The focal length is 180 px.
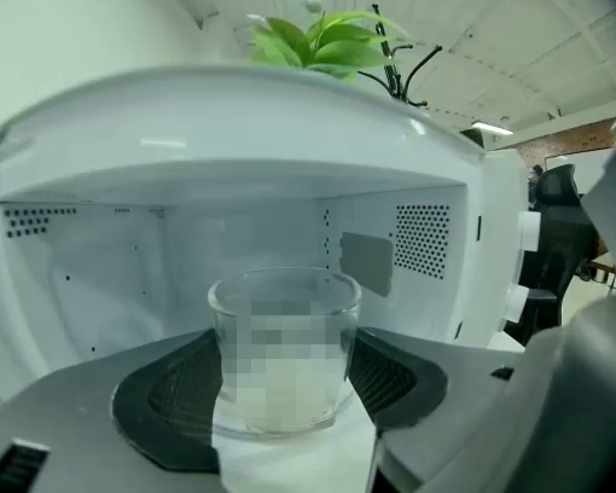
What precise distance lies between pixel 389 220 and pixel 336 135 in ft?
0.507

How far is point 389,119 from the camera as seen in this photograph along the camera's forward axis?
0.076m

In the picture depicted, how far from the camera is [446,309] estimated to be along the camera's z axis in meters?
0.143

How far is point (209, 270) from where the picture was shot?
0.292 m

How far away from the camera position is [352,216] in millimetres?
263

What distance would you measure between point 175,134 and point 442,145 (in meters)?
0.144

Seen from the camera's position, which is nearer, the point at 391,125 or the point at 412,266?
the point at 391,125

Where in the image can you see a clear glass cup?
(283, 347)

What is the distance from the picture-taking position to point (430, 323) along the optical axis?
0.155 m

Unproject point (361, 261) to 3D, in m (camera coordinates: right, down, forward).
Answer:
(0.074, 0.021, 0.249)

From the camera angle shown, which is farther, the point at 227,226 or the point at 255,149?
the point at 227,226

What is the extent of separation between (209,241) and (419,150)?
0.311 metres

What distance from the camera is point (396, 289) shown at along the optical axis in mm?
193

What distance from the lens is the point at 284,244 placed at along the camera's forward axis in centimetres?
33.6

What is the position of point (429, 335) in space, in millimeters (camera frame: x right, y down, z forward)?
(122, 88, 158)

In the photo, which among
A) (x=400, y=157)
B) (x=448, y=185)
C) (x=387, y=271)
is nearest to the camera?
(x=400, y=157)

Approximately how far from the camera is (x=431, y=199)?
148 mm

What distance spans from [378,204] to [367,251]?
6.3 centimetres
